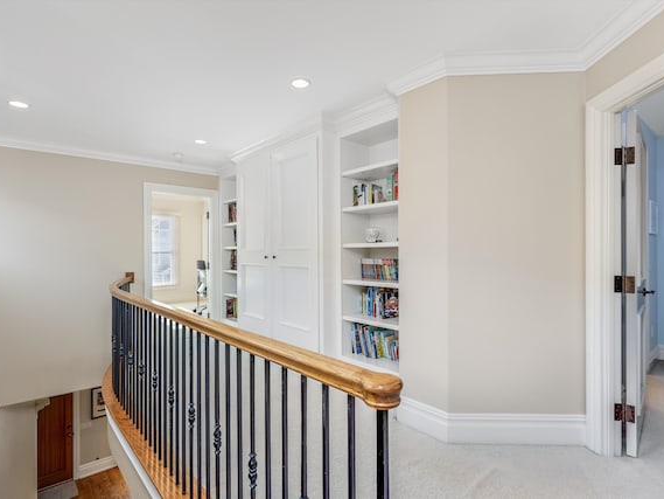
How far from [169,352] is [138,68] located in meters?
1.67

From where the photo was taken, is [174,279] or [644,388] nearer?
[644,388]

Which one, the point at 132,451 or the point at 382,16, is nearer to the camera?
the point at 382,16

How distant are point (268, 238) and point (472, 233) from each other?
1.98m

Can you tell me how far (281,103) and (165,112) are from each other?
962mm

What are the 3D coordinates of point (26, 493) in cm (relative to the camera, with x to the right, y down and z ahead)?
(-352, 281, 396)

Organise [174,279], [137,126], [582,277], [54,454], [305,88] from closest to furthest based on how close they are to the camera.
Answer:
1. [582,277]
2. [305,88]
3. [137,126]
4. [54,454]
5. [174,279]

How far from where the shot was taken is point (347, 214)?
2.91 meters

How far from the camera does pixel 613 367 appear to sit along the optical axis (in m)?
1.88

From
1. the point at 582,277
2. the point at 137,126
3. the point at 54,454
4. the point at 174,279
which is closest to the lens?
the point at 582,277

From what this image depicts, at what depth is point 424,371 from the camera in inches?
84.7

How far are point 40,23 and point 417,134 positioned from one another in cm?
204

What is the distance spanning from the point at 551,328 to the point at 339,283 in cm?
148

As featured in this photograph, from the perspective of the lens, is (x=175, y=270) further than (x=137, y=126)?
Yes

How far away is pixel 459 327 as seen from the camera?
2038mm

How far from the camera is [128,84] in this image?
89.3 inches

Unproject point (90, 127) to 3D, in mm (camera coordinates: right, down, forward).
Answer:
(-2127, -1067, 3035)

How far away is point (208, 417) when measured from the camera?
1.42m

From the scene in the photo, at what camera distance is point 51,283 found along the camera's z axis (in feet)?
11.5

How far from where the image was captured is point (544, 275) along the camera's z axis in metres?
1.99

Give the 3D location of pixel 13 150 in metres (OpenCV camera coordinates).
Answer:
(-3.10, -0.97, 3.34)

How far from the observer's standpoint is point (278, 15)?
1.64 m

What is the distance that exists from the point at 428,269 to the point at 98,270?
11.7 feet
